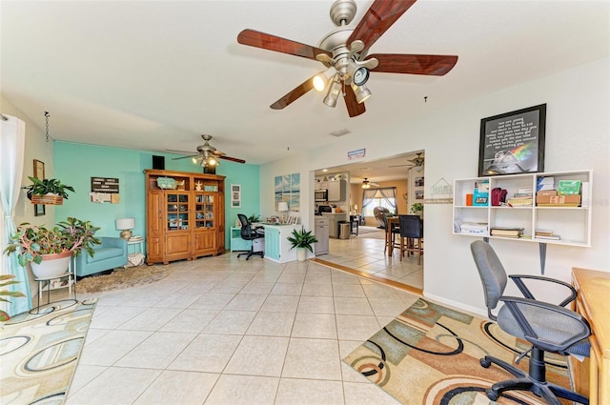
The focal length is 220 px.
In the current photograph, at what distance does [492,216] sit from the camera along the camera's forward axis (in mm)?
2529

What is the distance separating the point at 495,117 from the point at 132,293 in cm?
521

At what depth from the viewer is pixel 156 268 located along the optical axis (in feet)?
14.7

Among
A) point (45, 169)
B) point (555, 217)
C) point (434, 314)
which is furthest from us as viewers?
point (45, 169)

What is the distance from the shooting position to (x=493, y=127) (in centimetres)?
247

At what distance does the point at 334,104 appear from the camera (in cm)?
167

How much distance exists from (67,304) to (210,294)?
1774mm

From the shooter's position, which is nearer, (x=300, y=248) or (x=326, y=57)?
(x=326, y=57)

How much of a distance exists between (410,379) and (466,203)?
2.01 metres

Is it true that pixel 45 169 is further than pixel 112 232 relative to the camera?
No

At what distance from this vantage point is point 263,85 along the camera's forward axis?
2.29m

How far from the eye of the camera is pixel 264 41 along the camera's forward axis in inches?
49.1

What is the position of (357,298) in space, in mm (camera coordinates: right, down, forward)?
(724, 1317, 3020)

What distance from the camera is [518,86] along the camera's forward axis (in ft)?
7.61

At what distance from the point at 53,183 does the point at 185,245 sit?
257 cm

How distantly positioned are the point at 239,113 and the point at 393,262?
4.18 metres

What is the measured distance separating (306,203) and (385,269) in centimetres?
216

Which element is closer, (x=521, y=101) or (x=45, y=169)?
(x=521, y=101)

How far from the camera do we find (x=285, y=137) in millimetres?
4062

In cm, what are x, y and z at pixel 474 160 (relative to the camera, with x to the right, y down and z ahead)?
(202, -50, 263)

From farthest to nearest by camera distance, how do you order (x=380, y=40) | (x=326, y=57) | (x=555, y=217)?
1. (x=555, y=217)
2. (x=380, y=40)
3. (x=326, y=57)

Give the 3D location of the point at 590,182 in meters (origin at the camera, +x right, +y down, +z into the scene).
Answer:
(2.40, -0.17, 1.86)

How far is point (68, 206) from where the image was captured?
13.9ft
